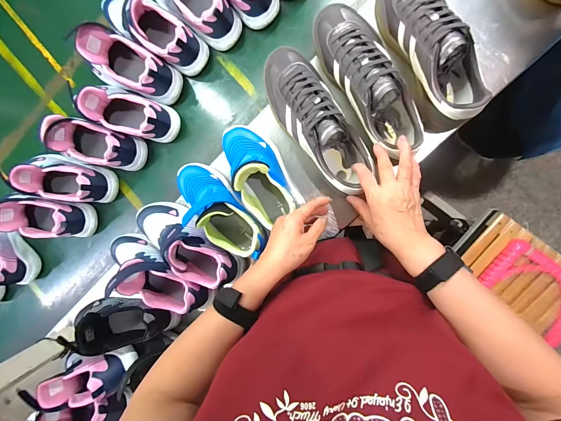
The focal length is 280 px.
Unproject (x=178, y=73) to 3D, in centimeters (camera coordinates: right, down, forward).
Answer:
(-20.4, -27.4, 56.7)

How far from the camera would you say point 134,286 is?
1.682ft

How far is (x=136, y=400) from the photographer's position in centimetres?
31.7

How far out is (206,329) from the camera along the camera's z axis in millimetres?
350

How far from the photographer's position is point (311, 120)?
1.411ft

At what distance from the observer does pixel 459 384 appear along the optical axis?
21.1 cm

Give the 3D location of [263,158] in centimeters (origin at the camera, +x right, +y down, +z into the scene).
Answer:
(-3.0, -9.1, 49.4)

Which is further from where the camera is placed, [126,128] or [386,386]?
[126,128]

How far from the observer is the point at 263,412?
0.697 ft

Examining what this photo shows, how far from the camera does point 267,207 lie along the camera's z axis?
51.6 cm

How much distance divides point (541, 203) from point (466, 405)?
1.34 meters

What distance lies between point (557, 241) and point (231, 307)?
4.589ft

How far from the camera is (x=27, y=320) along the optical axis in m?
0.80

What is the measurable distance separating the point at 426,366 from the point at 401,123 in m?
0.38

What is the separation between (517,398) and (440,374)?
13.9cm

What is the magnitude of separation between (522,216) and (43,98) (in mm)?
1617

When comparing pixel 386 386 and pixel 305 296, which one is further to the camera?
pixel 305 296

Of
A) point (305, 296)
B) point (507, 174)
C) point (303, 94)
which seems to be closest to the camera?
point (305, 296)

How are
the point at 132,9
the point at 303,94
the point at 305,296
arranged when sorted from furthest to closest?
the point at 132,9
the point at 303,94
the point at 305,296

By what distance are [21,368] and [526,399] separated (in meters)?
0.77

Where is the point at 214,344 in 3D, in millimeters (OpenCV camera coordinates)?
(-78, 159, 336)

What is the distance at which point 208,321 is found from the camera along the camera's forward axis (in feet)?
1.18

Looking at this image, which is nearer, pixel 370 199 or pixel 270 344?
pixel 270 344
